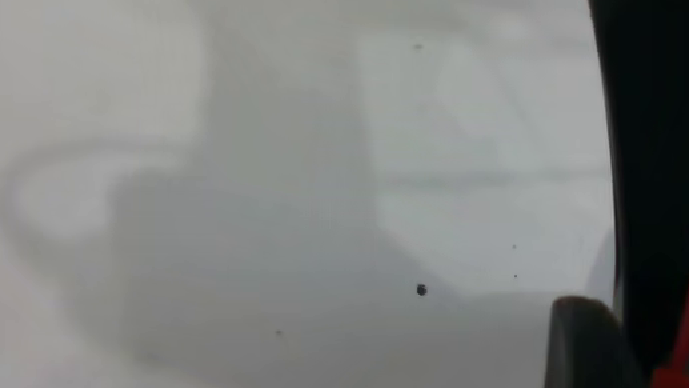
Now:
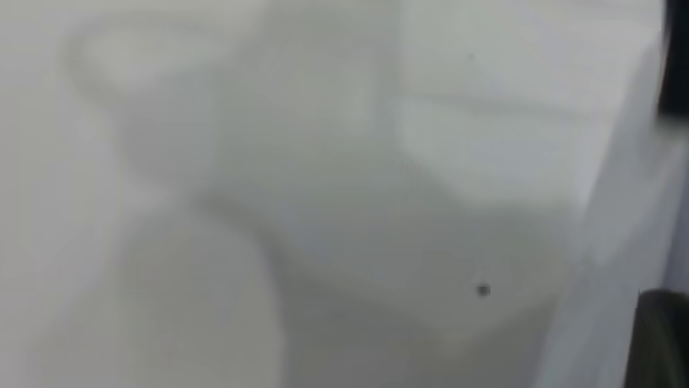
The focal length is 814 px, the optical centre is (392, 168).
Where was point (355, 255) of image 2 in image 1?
[280, 275]
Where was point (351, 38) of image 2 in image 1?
[276, 38]
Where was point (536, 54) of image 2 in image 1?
[477, 46]
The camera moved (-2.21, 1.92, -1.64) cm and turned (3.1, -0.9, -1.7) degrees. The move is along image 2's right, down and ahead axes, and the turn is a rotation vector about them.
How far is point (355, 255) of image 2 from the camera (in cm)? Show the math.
Same point in image 1: (280, 275)
Lens distortion: small
Corrected for the turn = (280, 275) rotated by (-3.1, 0.9, 1.7) degrees = (288, 317)
Parallax in x = 288 - 355 = -67 px
Pixels from centre = 288 - 392 = -104 px
Depth = (focal length · move right - pixels from centre · move ahead) / parallax = (814 · (-2.21) - (-104) · (-1.64)) / (-67) = (-1798.94 - 170.56) / (-67) = -1969.5 / (-67) = 29.4 cm
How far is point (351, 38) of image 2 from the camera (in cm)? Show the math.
Same point in image 1: (276, 38)
Lens distortion: small
Corrected for the turn = (276, 38) rotated by (-3.1, 0.9, 1.7) degrees = (293, 80)
Parallax in x = 293 - 351 = -58 px
Pixels from centre = 293 - 392 = -99 px
Depth = (focal length · move right - pixels from centre · move ahead) / parallax = (814 · (-2.21) - (-99) · (-1.64)) / (-58) = (-1798.94 - 162.36) / (-58) = -1961.3 / (-58) = 33.8 cm
